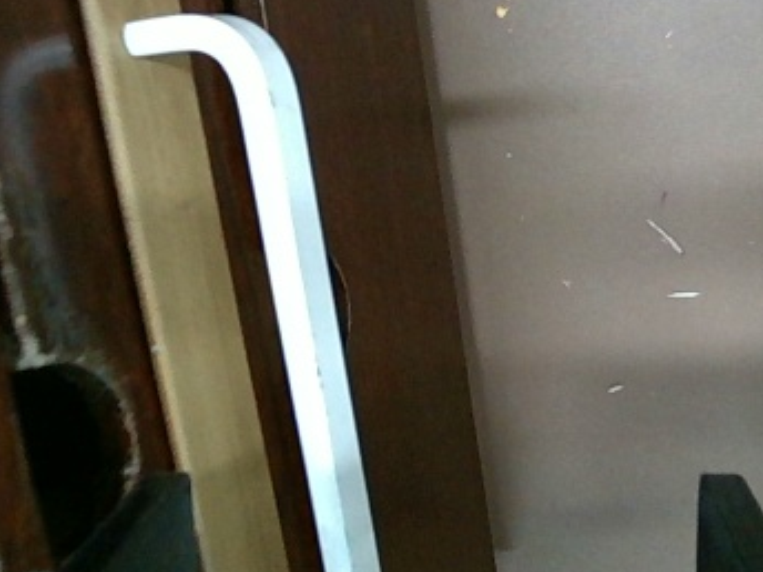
Q1. tcp to the pale strip seen at column 185, row 340 along the approach axis, how far
In inches, please. Just the number.
A1. 1.1

Q2. Fingertips to the handle seen at column 302, row 320, what's the distance, in inches? Just the number.
A2. 1.9

Q3. am i left of the pale strip seen at column 185, row 340
A3. no

